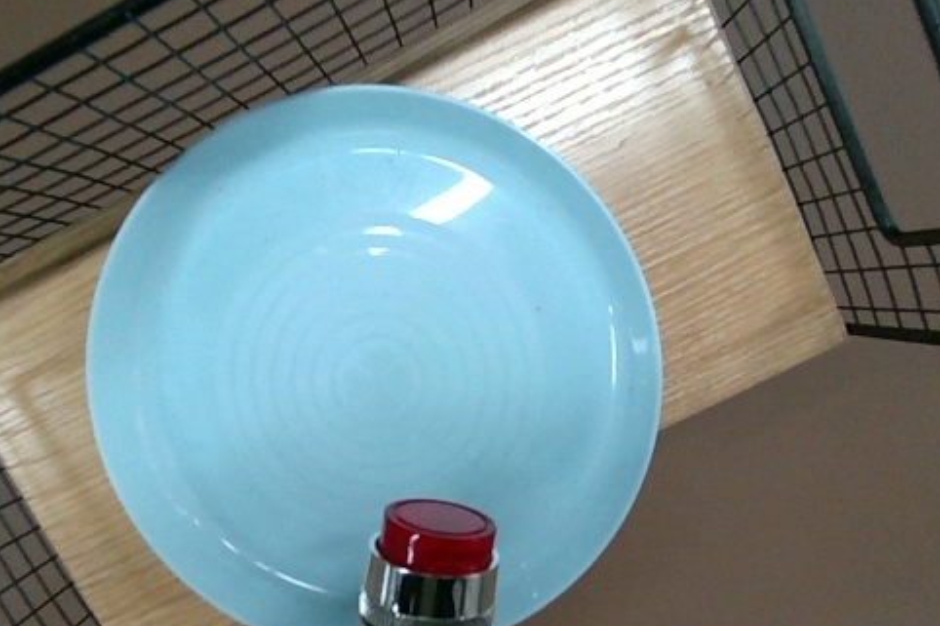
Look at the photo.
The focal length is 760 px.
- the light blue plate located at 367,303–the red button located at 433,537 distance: 5 inches
